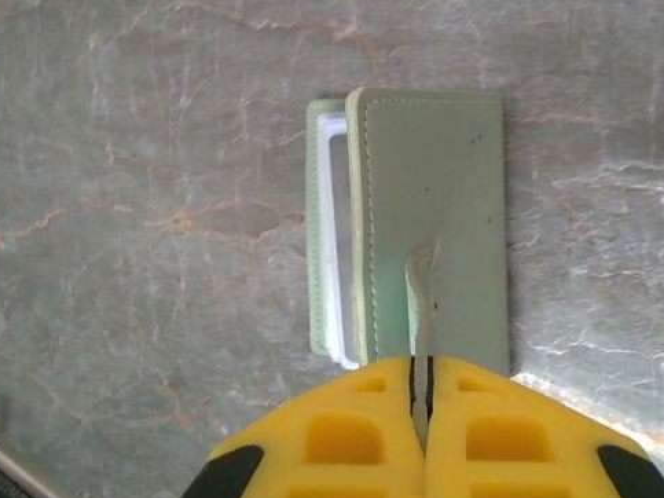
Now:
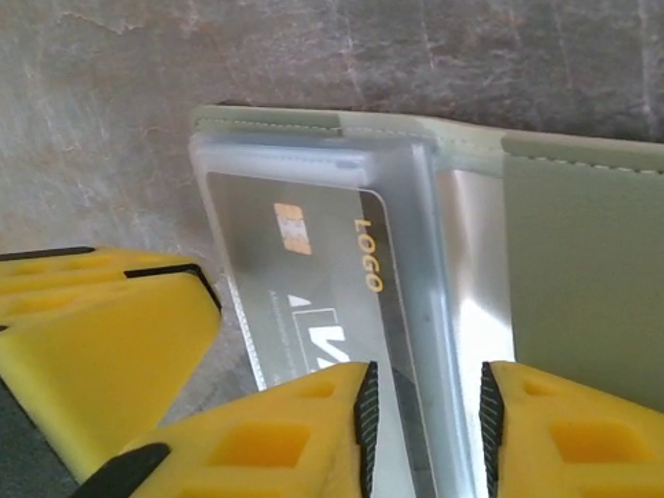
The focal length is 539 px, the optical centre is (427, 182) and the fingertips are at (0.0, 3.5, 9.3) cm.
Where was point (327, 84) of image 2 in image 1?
[459, 82]
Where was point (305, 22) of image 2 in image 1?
[455, 45]
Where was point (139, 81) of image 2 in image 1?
[261, 64]
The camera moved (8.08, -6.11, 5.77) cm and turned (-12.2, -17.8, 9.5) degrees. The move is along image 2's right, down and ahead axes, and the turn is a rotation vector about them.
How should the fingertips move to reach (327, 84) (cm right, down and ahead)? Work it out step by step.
In image 1: (459, 82)
Lens distortion: small
Corrected for the turn = (459, 82) rotated by (12.2, 17.8, -9.5) degrees = (614, -75)
Parallax in x = 614 − 327 = 287 px
Pixels from centre = 614 − 427 = 187 px
Depth = (focal length × move right − pixels from centre × move ahead) / parallax = (539 × 8.08 − 187 × 5.77) / 287 = (4355.12 − 1078.99) / 287 = 3276.13 / 287 = 11.4 cm
Right of the camera = (x − centre x) × depth / focal length = (327 − 427) × 11.4 / 539 = -2.1 cm
Down from the camera = (y − centre y) × depth / focal length = (84 − 182) × 11.4 / 539 = -2.1 cm
From the fingertips = (right, down, depth) − fingertips = (-2.1, -2.1, 11.4) − (0.0, 3.5, 9.3) = (-2.1, -5.6, 2.1) cm
Between the fingers? no
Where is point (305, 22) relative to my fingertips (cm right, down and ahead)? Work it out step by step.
In image 1: (455, 45)
Lens distortion: small
Corrected for the turn = (455, 45) rotated by (12.2, 17.8, -9.5) degrees = (604, -119)
Parallax in x = 604 − 305 = 299 px
Pixels from centre = 604 − 427 = 177 px
Depth = (focal length × move right − pixels from centre × move ahead) / parallax = (539 × 8.08 − 177 × 5.77) / 299 = (4355.12 − 1021.29) / 299 = 3333.83 / 299 = 11.1 cm
Right of the camera = (x − centre x) × depth / focal length = (305 − 427) × 11.1 / 539 = -2.5 cm
Down from the camera = (y − centre y) × depth / focal length = (22 − 182) × 11.1 / 539 = -3.3 cm
From the fingertips = (right, down, depth) − fingertips = (-2.5, -3.3, 11.1) − (0.0, 3.5, 9.3) = (-2.5, -6.8, 1.8) cm
Between the fingers? no
